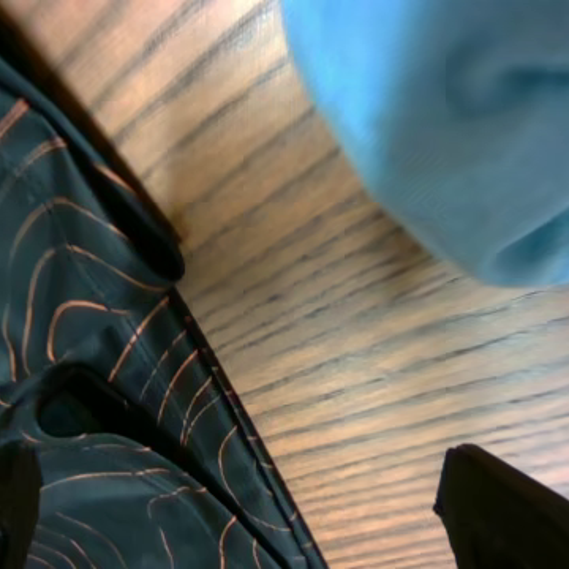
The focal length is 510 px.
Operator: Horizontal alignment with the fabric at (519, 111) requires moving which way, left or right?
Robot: right
